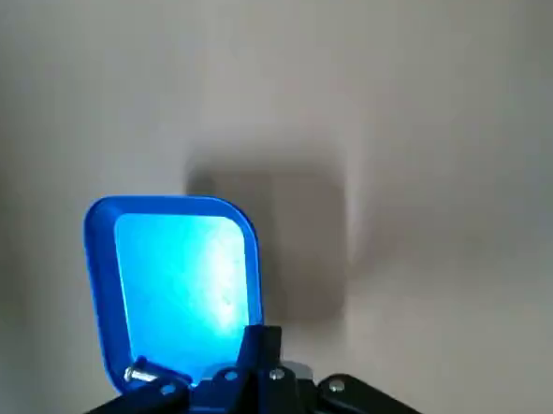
Of the point at [31, 169] and the silver screw at pixel [139, 375], the camera is closer to the silver screw at pixel [139, 375].
The depth of the tray at pixel [177, 279] is 17 cm.
Seen from the camera, of the point at [530, 115] and the point at [190, 110] the further one is the point at [190, 110].
The camera sees the point at [132, 353] at a depth of 19 cm.
The camera sees the point at [113, 359] at a depth of 18 cm.
Subtracting the depth of the point at [188, 279] from that of the point at [36, 108] gives 6 cm.
